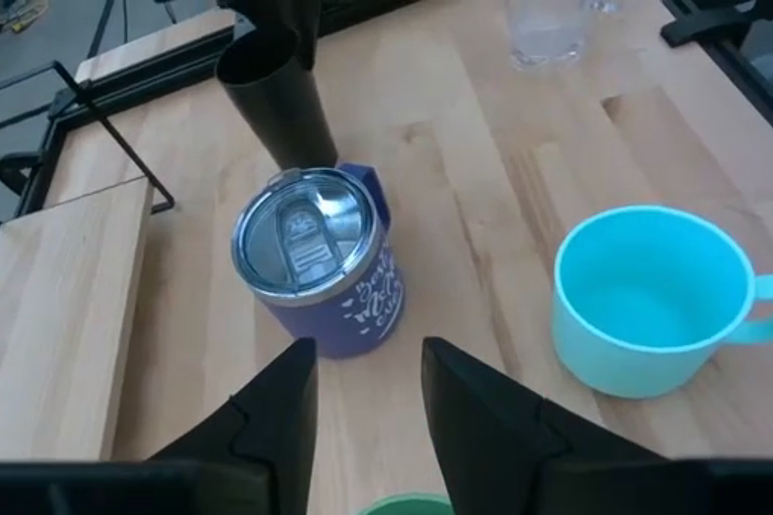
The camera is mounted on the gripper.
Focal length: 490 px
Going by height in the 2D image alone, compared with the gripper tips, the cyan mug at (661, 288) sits higher.
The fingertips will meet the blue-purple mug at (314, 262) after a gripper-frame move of 18 millimeters to the left, 40 millimeters down and 194 millimeters forward.
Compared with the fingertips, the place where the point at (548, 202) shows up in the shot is higher.
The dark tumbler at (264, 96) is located 337 millimeters from the end effector's fingertips.
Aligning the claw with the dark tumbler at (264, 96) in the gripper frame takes 62 millimeters to the left and 58 millimeters up.
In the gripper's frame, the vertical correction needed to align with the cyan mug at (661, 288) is 52 millimeters down.
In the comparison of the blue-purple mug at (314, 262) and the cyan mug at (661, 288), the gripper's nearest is the blue-purple mug.
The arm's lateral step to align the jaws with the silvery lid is 26 millimeters to the left.
